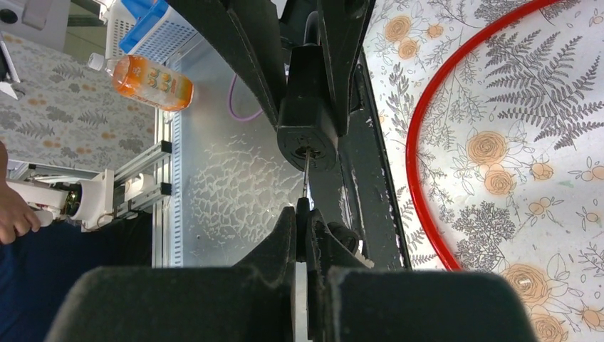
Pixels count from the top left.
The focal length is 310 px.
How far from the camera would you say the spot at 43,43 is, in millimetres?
1872mm
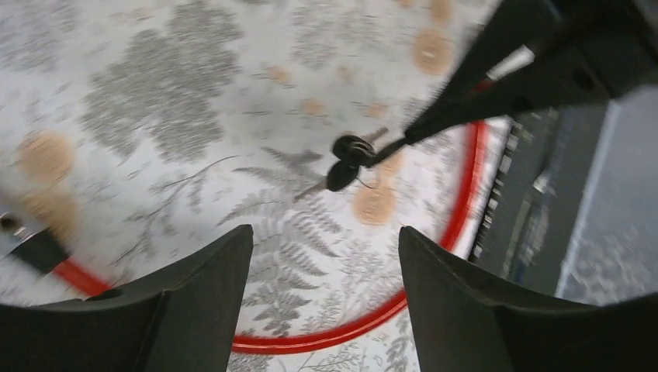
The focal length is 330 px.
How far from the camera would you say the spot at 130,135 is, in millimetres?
231mm
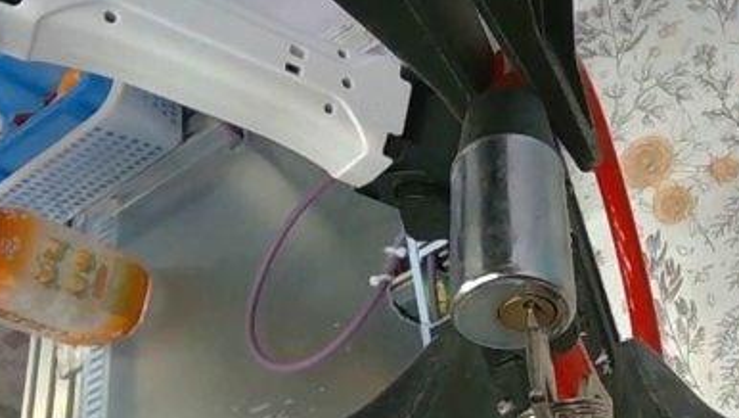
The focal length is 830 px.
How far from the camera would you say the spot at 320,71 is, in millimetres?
456mm
